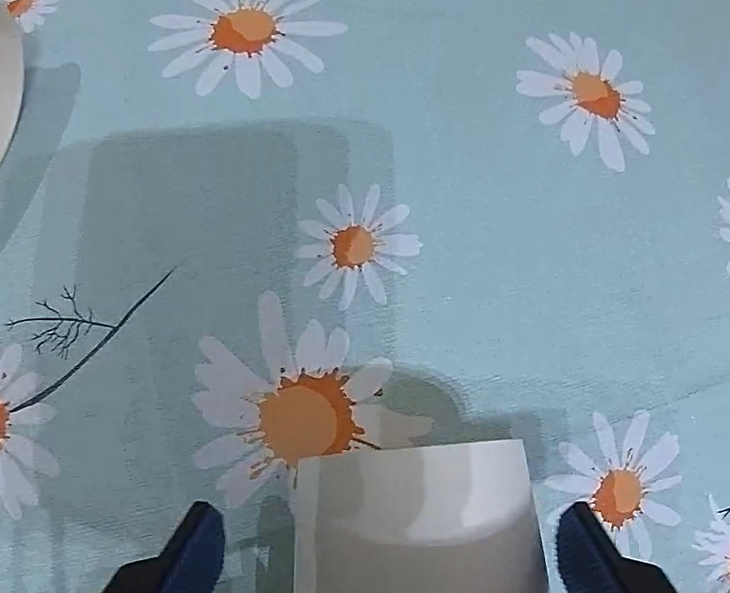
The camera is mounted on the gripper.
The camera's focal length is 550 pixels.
**Is the point at 468,460 nearer to the point the photo was taken from than the point at 356,87?
A) No
B) Yes**
B

**What distance separates the point at 140,124 from the camera?
A) 13.5 in
B) 6.4 in
C) 3.1 in
D) 1.5 in**
B

**is the point at 493,555 nearer to camera compared to the point at 322,240
A) Yes
B) No**
A

**From the camera, how far is the point at 77,223?
A) 2.8 in
B) 6.0 in**
B

**Quick one: depth of the point at 431,407?
A) 6.1 in
B) 11.7 in**
A

**Distance of the point at 356,87 relative to the point at 468,460?
A) 5.1 in
B) 1.1 in
C) 2.4 in
D) 10.9 in**
A

